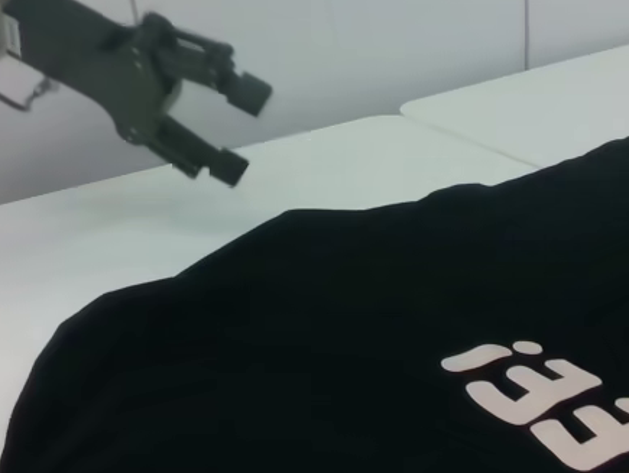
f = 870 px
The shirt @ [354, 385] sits 40.3 centimeters from the camera.
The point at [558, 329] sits 43.0 centimeters from the camera.
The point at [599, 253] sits 49.9 centimeters from the camera.
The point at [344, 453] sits 36.1 centimeters from the camera.
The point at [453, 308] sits 45.8 centimeters from the camera.
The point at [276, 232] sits 56.8 centimeters from the camera.
